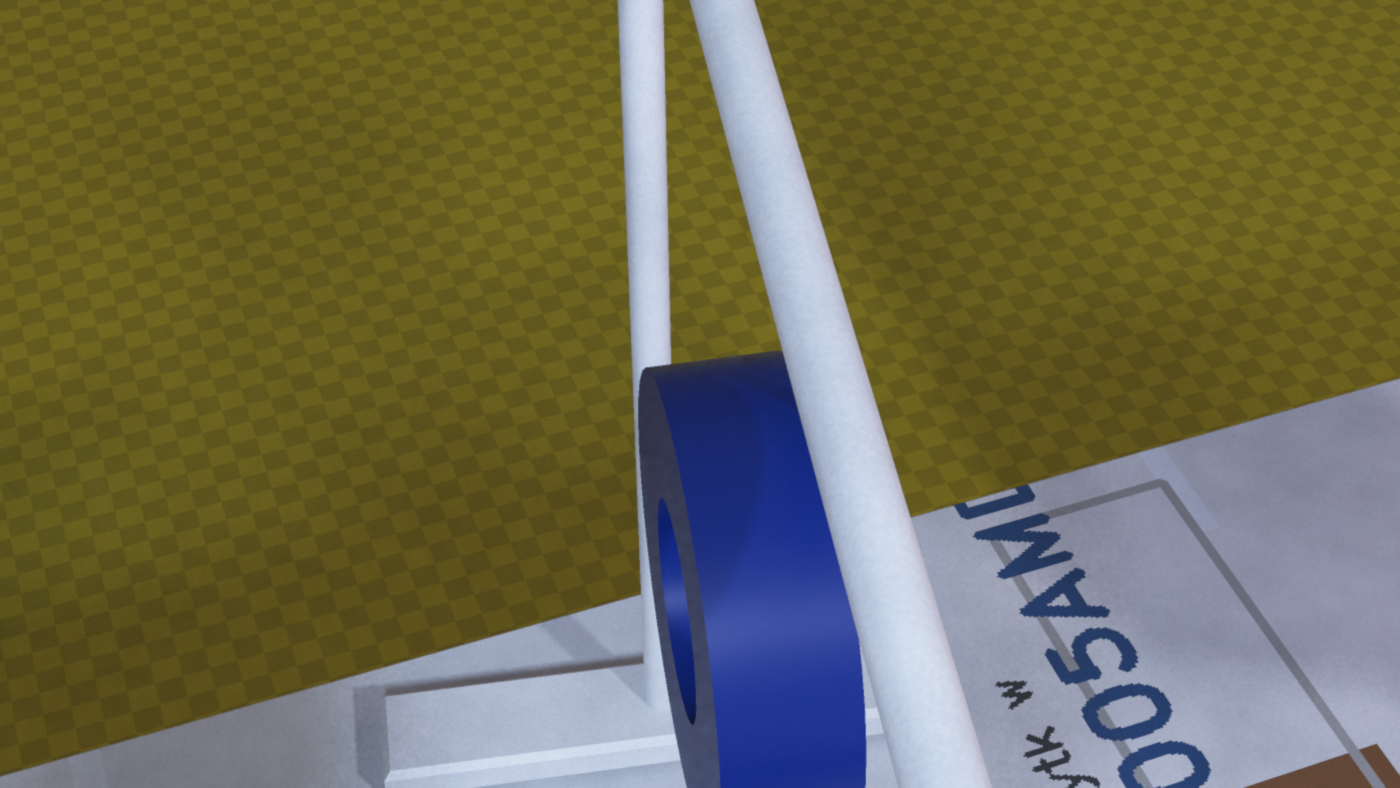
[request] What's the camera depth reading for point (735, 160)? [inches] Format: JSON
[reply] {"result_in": 11.6}
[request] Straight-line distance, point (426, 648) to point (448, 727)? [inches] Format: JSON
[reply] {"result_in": 38.8}
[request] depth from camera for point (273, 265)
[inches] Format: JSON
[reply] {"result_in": 74.1}
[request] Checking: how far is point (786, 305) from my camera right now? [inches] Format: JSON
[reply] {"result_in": 10.6}
